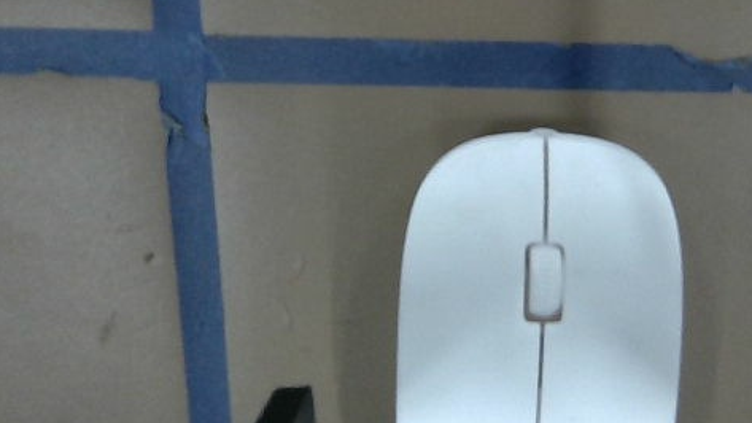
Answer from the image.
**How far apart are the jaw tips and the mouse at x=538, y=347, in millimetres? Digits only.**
18

